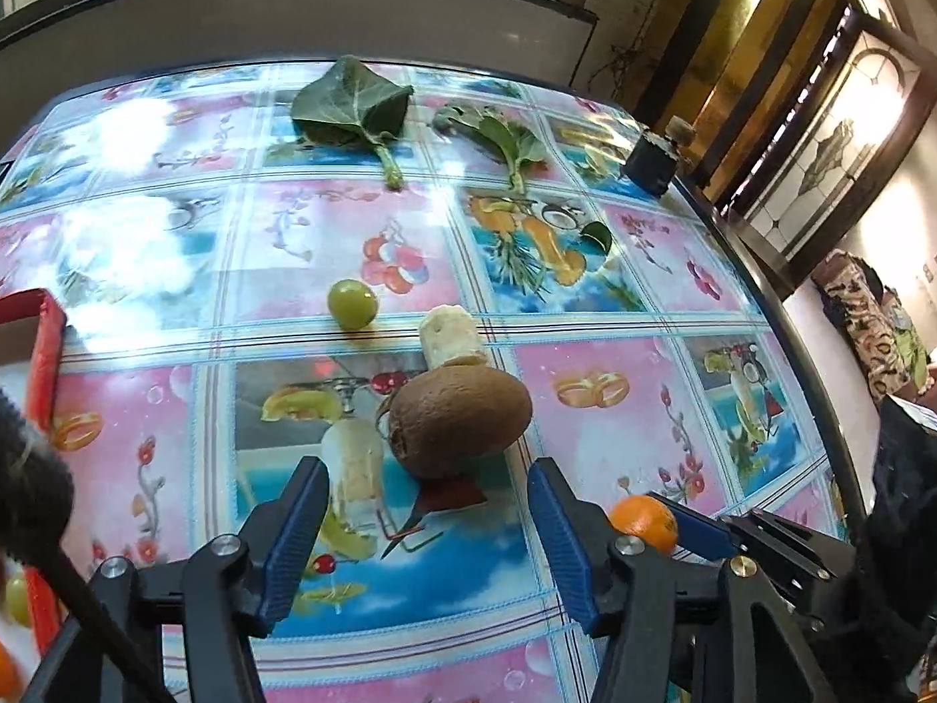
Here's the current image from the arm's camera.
Distance of the dark jar at 651,159 from the lens in cm? Reply in plain English.
Approximately 35.6 centimeters.

I need the width of the green grape at 353,304. Use cm. Reply in plain English.
2.4 centimeters

Can you tell me which is farther away, the brown kiwi at 460,419 or the small leaf at 596,239? Reply in plain English.
The small leaf is the more distant one.

Estimate how far the small leaf at 596,239 lies from the green grape at 353,304 in the physical scene. Use cm. Reply in plain English.
Close to 20.6 centimeters.

